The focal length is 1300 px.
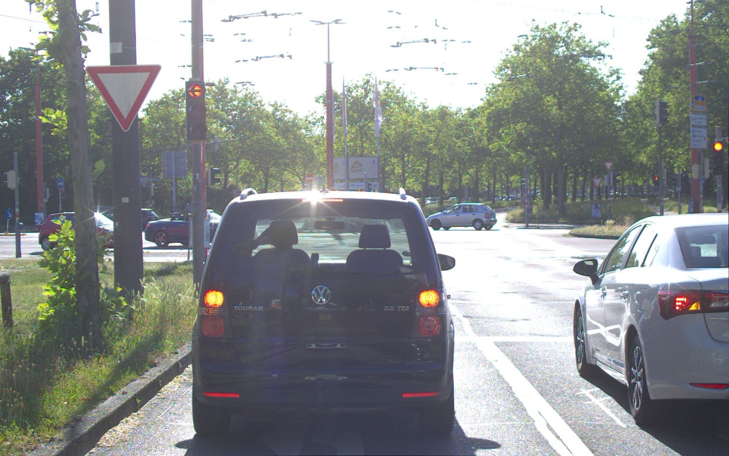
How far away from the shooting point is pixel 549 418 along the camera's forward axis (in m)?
9.30

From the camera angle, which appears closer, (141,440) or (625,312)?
(141,440)

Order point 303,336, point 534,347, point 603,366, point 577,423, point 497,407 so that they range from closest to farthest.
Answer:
point 303,336 → point 577,423 → point 497,407 → point 603,366 → point 534,347

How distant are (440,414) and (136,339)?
5.46 m

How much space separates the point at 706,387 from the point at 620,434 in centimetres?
83

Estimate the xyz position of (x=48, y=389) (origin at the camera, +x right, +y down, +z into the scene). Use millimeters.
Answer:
(-2218, 1165, 9188)

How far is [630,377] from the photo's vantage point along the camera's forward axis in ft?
32.1

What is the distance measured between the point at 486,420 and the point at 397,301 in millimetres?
1826

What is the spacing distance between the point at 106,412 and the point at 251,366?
4.83ft

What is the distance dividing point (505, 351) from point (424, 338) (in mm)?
5992

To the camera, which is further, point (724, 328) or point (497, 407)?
point (497, 407)

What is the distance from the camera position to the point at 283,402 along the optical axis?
7884mm

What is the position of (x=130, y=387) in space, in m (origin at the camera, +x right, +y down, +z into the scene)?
(-1.79, 1.26, 10.05)

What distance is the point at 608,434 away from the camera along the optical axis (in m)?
8.79

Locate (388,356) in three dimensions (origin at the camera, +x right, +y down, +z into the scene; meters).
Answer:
(0.16, 0.81, 7.98)

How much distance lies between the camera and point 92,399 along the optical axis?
30.6 feet

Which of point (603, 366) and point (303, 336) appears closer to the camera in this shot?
point (303, 336)

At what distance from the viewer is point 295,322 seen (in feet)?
26.5

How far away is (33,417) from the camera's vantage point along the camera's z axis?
8.19 m

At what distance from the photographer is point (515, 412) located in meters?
9.80

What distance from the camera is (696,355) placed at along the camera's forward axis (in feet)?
27.0

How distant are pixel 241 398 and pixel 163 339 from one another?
5.15 metres

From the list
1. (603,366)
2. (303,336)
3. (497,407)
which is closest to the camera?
(303,336)
